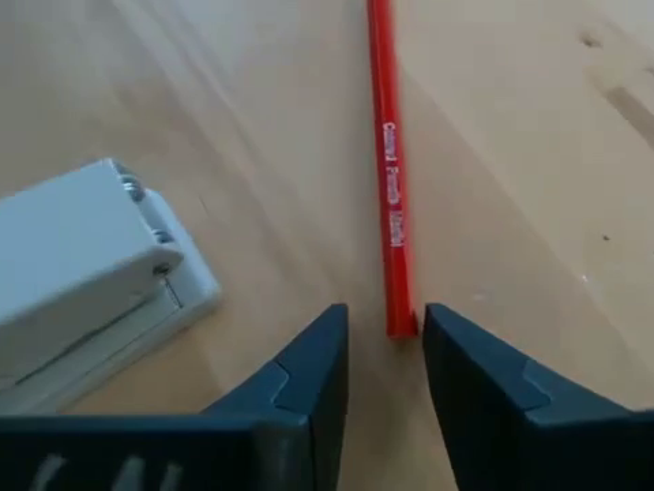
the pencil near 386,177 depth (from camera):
4.7 in
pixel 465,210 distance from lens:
4.6 in
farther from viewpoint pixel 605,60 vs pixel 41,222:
Pixel 605,60
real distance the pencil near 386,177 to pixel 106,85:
3.5 in
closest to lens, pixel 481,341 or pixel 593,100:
Pixel 481,341
